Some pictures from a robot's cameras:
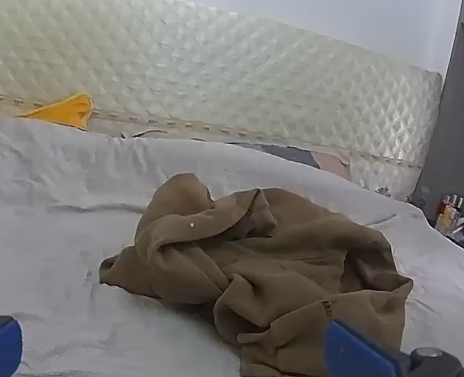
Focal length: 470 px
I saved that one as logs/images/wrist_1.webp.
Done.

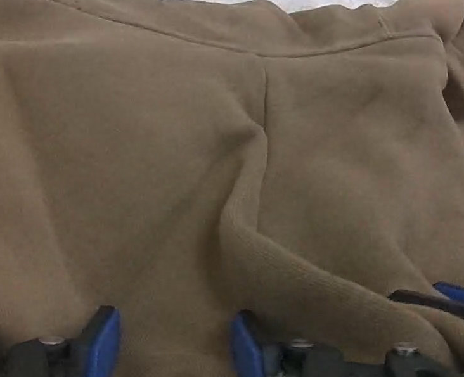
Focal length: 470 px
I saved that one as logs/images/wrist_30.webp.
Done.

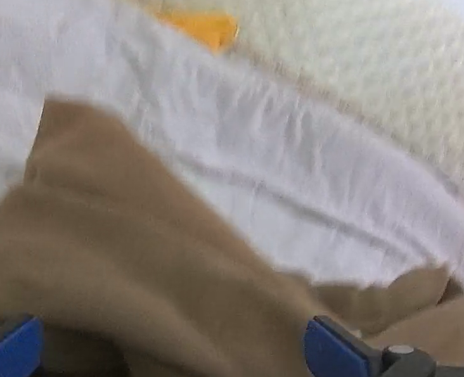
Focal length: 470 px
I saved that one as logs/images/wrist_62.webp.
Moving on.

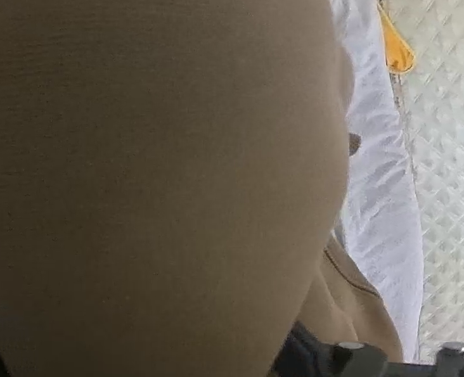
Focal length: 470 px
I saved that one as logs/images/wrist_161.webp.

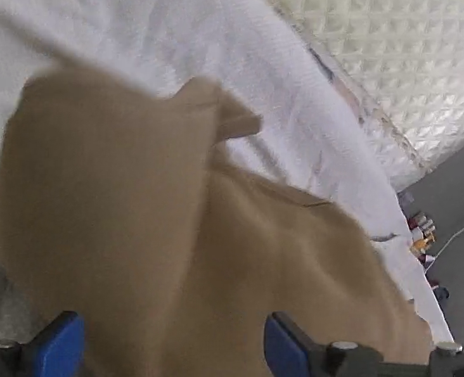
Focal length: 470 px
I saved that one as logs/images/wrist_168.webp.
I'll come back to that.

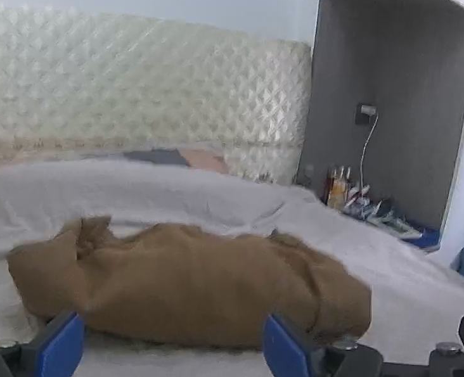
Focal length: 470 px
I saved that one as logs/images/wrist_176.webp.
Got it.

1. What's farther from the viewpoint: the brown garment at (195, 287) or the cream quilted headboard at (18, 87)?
The cream quilted headboard
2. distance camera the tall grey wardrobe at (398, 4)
1648 mm
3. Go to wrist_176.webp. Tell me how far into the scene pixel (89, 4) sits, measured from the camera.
1273 mm
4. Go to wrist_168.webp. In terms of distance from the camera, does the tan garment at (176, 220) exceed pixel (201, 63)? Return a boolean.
False
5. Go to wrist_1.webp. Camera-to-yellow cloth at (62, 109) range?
1255 mm
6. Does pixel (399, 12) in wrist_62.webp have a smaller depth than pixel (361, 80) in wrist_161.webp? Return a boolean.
False
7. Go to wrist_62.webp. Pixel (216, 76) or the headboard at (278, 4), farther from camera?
The headboard at (278, 4)
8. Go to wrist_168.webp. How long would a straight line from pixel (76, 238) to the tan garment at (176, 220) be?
42 mm
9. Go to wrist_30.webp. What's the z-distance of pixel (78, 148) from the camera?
157 mm
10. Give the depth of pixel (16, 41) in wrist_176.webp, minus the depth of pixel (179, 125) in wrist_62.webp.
420 mm
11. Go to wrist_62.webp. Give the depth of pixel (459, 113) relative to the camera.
1149 mm
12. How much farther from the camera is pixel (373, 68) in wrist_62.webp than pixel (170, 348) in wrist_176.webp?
425 mm
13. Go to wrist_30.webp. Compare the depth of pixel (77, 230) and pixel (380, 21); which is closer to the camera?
Pixel (77, 230)
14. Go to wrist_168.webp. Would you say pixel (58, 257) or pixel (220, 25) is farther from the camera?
Pixel (220, 25)
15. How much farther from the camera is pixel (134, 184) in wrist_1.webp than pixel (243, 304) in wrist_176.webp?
407 mm
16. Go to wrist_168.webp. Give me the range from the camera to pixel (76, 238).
167 mm
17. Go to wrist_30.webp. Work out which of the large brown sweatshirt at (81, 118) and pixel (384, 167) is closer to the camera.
The large brown sweatshirt at (81, 118)
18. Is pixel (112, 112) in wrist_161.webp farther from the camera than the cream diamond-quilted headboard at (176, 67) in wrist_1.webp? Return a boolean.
False
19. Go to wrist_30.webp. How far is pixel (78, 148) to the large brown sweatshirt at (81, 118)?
13 mm
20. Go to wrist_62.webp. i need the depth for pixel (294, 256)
628 mm
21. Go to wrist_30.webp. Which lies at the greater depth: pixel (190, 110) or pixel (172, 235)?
Pixel (190, 110)
